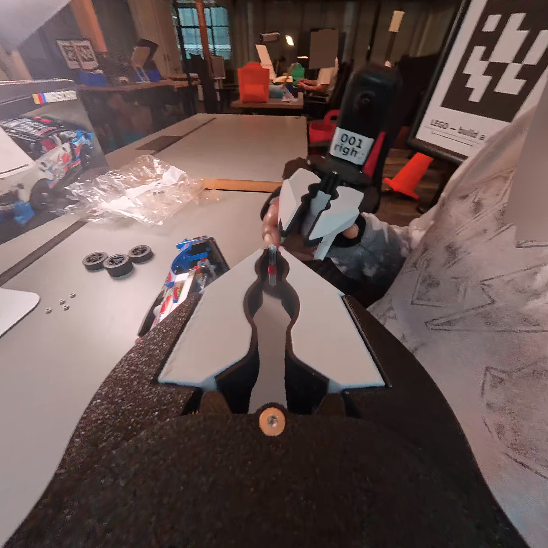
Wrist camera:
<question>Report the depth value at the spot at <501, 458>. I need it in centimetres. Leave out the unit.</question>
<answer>13.6</answer>
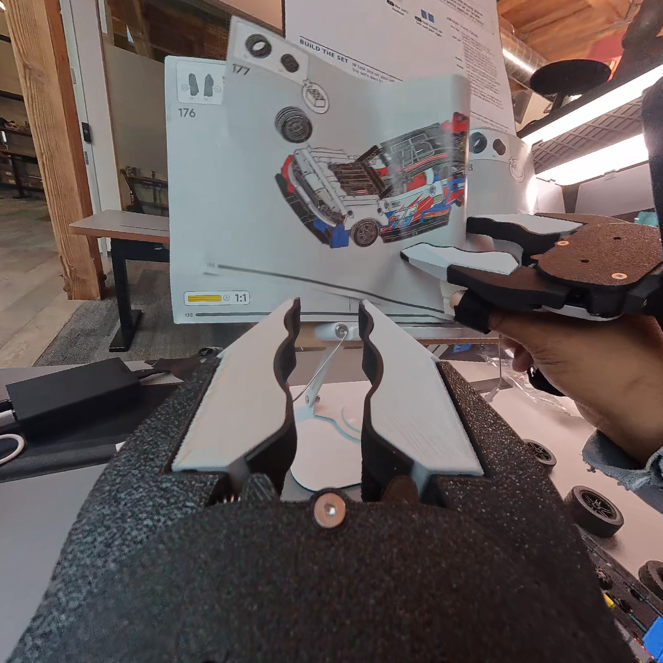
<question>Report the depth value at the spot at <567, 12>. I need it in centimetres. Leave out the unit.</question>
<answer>318.4</answer>
